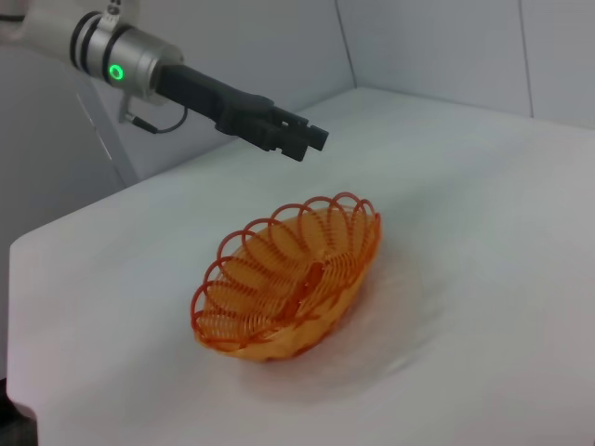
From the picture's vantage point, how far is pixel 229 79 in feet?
2.79

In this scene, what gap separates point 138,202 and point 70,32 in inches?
14.59

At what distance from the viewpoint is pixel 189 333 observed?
18.11 inches

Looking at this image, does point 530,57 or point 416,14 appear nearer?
point 530,57

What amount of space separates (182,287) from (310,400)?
0.710 feet

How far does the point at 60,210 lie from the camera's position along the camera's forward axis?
44.90 inches

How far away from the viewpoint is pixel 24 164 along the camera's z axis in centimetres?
108.4

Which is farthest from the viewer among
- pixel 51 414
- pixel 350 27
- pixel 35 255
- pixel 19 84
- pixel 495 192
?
pixel 19 84

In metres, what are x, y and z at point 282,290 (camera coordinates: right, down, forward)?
(-0.017, 0.053, 0.454)

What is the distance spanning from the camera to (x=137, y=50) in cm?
42.4

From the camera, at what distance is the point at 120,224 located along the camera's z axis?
0.72 metres

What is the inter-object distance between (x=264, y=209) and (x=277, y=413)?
0.999 feet

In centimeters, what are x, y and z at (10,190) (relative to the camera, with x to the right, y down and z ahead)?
(-56.1, -6.6, 108.8)

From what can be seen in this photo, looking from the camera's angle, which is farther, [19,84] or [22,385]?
[19,84]

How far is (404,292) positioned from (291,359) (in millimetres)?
98

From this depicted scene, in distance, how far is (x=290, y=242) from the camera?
480mm

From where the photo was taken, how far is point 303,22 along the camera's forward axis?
0.87m

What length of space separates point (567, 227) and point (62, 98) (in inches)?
37.34

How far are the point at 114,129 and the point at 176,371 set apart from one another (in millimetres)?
496

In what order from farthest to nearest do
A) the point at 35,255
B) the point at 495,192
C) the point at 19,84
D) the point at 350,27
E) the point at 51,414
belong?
the point at 19,84 > the point at 350,27 > the point at 35,255 > the point at 495,192 > the point at 51,414

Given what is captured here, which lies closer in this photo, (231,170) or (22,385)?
(22,385)

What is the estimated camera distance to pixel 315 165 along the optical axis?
69.2cm

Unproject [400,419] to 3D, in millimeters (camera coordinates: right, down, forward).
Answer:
(55, 111, 321)
